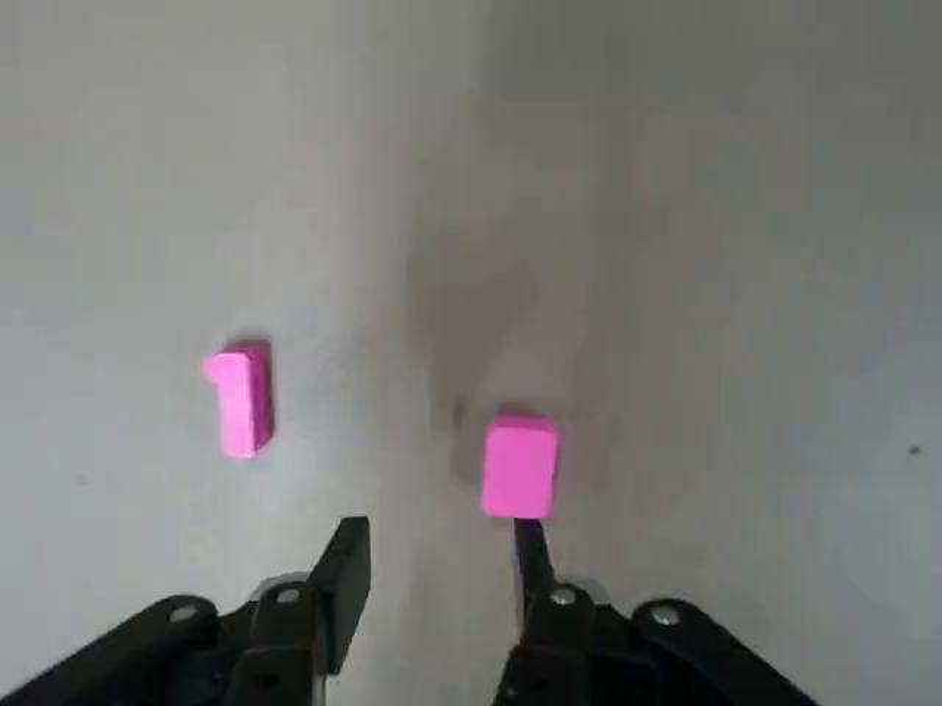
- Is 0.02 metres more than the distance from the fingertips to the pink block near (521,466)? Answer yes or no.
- no
